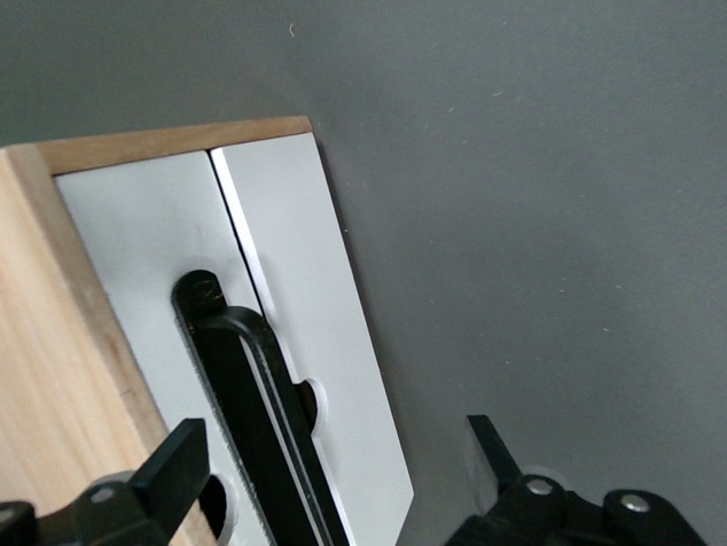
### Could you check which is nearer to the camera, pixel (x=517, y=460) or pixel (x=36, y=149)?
Pixel (x=36, y=149).

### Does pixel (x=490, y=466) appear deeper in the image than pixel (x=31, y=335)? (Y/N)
N.

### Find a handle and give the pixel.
(x=241, y=387)

